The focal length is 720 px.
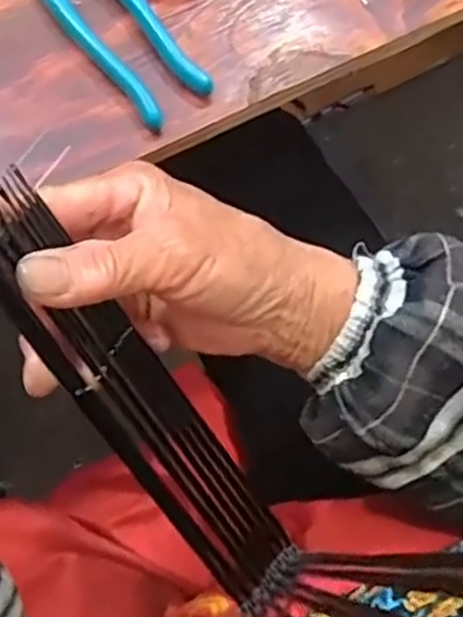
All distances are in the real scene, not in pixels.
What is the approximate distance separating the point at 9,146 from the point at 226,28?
12.7 centimetres

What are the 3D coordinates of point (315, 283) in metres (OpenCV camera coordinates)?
(0.034, -0.011, 0.300)

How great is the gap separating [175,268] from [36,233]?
0.175 feet

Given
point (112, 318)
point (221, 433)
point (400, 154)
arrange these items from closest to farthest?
point (112, 318) → point (221, 433) → point (400, 154)

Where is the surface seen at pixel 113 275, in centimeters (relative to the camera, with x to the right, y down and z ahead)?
(-4.3, -1.2, 26.0)

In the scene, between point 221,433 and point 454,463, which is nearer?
point 454,463

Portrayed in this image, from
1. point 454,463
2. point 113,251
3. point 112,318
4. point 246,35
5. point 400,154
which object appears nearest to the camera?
point 113,251

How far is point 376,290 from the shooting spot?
0.307m

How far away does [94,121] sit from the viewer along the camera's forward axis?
340mm

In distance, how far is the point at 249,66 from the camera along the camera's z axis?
1.166ft

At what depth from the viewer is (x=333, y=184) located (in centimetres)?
53.4

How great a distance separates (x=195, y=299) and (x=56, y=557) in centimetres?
31.8

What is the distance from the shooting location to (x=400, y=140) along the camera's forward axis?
1195 mm

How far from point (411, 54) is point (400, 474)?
39.55 inches

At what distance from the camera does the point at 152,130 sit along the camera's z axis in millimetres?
341

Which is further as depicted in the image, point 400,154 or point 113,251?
point 400,154

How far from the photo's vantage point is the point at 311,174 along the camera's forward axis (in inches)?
21.21

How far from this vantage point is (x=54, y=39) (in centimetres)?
35.1

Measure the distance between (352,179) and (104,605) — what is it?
2.885 feet

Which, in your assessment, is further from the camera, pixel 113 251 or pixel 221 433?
pixel 221 433

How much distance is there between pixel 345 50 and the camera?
0.360 meters

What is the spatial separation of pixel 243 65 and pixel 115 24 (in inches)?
2.73

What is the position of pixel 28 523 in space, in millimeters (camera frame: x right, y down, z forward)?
(-143, 149, 530)
